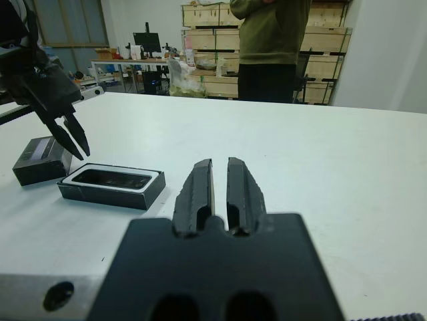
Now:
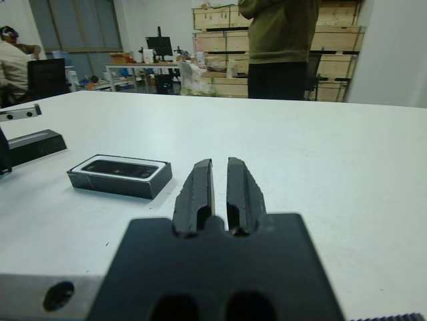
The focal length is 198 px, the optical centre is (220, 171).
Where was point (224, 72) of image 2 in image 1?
[213, 70]
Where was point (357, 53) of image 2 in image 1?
[344, 54]
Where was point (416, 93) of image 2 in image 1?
[399, 94]
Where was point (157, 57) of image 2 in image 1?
[144, 53]
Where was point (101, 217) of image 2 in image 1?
[94, 229]
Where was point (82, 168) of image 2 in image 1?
[73, 179]
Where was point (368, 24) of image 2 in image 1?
[355, 26]
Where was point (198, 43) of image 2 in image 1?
[187, 41]
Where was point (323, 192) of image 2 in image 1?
[312, 200]
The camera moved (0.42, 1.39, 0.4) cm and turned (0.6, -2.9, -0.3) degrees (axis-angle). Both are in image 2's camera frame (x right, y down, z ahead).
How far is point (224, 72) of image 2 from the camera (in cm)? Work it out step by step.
Match in image 1: (213, 70)
Lens distortion: small
Without the rotation = (213, 70) rotated by (-0.6, 2.9, 0.3) degrees = (224, 73)
Parallax in y = 73 - 72 = 1 px, too small to triangulate
Estimated depth ~ 277.0 cm
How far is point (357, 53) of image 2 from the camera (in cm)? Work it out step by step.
Match in image 1: (344, 54)
Lens distortion: small
Without the rotation = (344, 54) rotated by (-0.6, 2.9, 0.3) degrees = (358, 54)
Parallax in x = 358 - 357 = 1 px, too small to triangulate
Estimated depth ~ 214.4 cm
